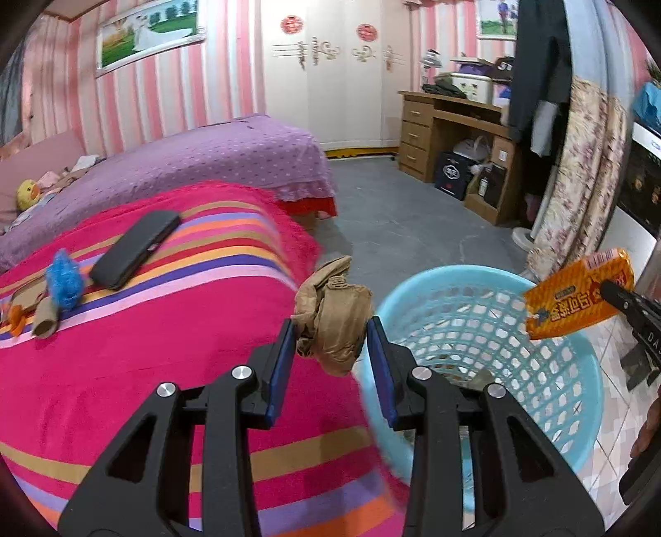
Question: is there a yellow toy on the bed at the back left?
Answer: Yes, a yellow toy is sitting near the pillow there.

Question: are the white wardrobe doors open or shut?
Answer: The wardrobe doors are shut.

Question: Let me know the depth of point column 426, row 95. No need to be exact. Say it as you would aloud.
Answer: Five feet

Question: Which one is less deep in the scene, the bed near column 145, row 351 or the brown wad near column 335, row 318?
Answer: The brown wad

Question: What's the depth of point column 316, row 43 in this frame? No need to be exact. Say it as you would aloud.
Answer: Six feet

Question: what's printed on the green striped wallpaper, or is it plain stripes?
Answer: The stripes are pink and white, not green.

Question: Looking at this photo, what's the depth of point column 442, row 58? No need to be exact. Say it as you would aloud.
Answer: Five feet

